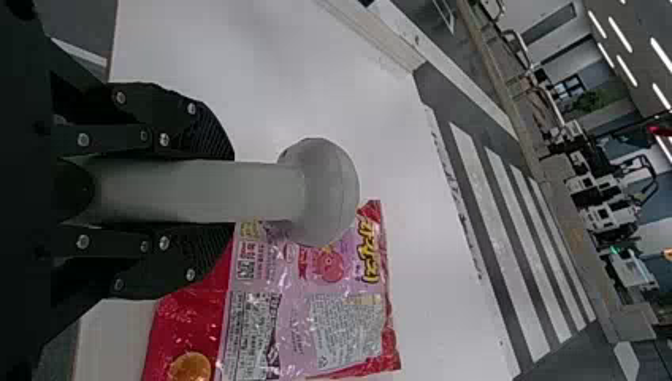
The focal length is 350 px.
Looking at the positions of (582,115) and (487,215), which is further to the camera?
(582,115)

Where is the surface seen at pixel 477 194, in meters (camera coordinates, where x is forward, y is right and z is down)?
(3.263, 1.295, 0.052)

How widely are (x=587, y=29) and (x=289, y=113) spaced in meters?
16.921

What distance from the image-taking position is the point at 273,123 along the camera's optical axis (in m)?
0.394

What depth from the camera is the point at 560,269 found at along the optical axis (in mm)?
4614

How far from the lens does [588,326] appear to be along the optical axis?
4.465m

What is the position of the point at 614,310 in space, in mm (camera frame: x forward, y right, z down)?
(5559, 4443, 1977)

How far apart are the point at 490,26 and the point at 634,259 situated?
5.901 meters

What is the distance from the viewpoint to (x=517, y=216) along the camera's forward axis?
4.025 m

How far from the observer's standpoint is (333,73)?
1.781 feet

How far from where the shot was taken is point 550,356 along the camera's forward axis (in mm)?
2986

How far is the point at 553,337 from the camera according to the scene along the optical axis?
3.267 m

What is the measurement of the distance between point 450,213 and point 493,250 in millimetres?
2624

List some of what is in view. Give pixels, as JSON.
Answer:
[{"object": "snack bag", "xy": [308, 316]}]

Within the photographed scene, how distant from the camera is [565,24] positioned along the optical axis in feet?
42.541

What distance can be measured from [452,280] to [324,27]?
469 millimetres

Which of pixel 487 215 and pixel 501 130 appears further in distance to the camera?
pixel 501 130

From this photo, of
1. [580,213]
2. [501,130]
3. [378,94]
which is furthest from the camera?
[580,213]
